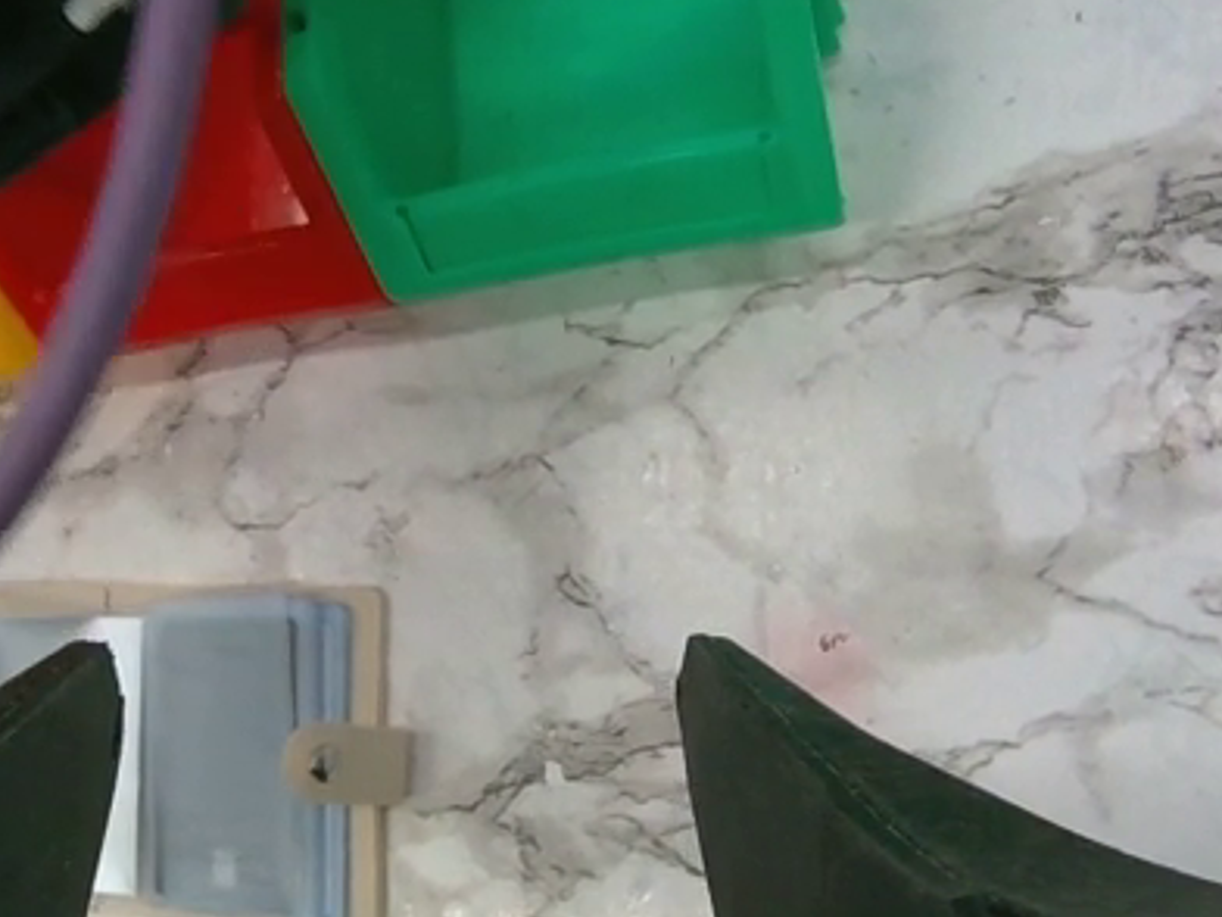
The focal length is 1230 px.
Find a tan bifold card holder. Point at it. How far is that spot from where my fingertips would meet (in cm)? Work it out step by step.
Where the fingertips would meet: pixel (394, 674), depth ≈ 14.9 cm
Tan bifold card holder: pixel (266, 762), depth ≈ 36.2 cm
Ahead = object depth − fingertip depth = 36.2 − 14.9 = 21.3 cm
Right of the fingertips ≈ -4.7 cm
Down from the fingertips ≈ 5.4 cm
Straight-line distance = √(ahead² + right² + down²) = √(21.3² + (-4.7)² + 5.4²) = 22.5 cm
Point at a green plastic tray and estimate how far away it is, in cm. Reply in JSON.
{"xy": [578, 85], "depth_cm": 34.4}
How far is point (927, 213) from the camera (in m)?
0.30
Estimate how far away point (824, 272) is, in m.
0.31
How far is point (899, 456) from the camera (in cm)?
30.1
